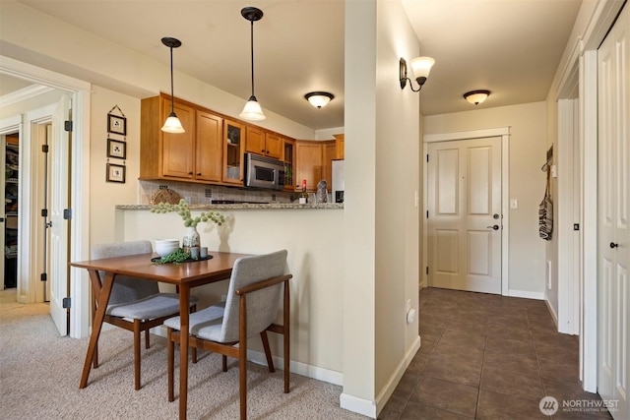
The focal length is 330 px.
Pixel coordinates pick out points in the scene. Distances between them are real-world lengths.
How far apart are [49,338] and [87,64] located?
2219 millimetres

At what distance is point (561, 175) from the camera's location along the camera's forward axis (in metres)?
2.97

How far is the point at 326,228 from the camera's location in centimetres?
205

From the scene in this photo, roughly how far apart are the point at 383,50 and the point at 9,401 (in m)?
2.82

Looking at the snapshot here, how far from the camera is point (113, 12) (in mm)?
2299

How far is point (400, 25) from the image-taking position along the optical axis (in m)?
2.11

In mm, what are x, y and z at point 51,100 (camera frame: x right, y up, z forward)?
(-2649, 1099, 3354)

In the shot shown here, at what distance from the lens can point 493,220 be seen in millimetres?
4359

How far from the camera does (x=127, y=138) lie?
310 cm

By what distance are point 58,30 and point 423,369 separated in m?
3.51

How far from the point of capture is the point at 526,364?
233 cm

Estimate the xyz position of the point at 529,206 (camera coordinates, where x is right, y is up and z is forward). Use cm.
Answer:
(266, 5, 415)

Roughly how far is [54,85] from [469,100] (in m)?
4.01

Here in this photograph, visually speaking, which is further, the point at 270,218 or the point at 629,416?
the point at 270,218

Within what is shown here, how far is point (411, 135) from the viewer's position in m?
2.53

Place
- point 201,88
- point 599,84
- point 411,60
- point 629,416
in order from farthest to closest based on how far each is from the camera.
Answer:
point 201,88, point 411,60, point 599,84, point 629,416

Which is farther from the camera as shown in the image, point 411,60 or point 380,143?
point 411,60

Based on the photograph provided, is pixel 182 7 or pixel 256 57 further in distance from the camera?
pixel 256 57

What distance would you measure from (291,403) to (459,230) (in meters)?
3.53

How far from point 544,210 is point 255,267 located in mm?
3318

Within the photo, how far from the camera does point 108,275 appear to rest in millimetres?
1935

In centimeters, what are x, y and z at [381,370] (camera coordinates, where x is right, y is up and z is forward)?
(36, -87, 181)

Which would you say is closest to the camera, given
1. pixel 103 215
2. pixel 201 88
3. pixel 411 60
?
pixel 411 60
